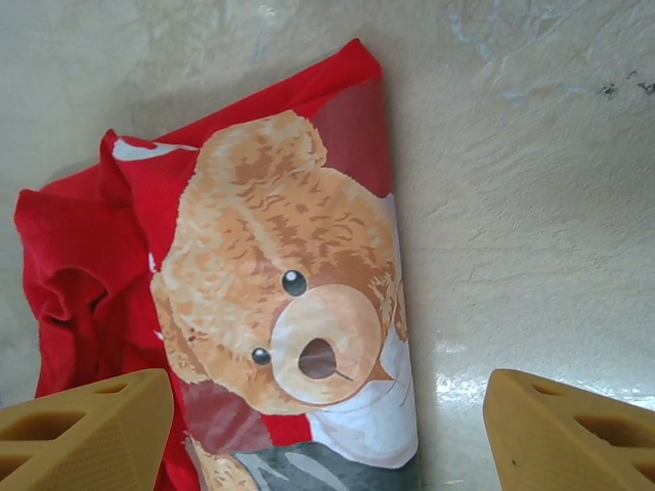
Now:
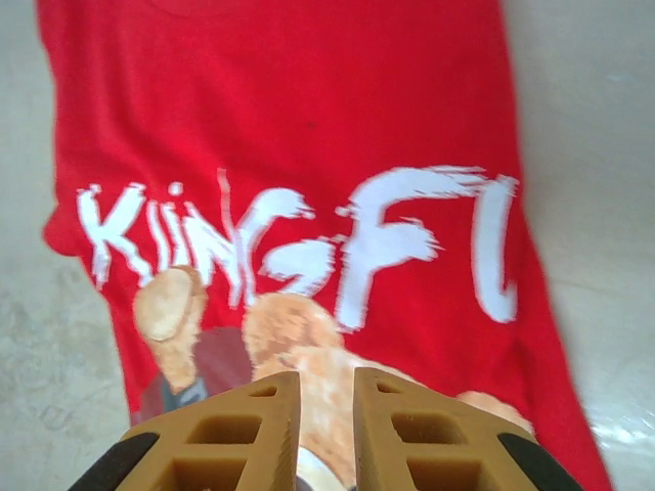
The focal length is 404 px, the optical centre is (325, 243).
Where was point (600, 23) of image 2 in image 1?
out of view
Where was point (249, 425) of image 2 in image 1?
on the gripper
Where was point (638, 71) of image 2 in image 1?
out of view
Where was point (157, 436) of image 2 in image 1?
on the gripper
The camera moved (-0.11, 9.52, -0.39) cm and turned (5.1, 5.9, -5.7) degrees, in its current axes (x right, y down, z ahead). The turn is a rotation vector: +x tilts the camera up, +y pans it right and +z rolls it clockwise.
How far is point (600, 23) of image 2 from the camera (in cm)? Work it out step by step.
In image 1: out of view, so can't triangulate
Depth by eye ≈ 12.7 cm
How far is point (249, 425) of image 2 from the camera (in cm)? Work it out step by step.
In image 1: it moves with the camera, so can't triangulate
Depth by eye ≈ 7.1 cm
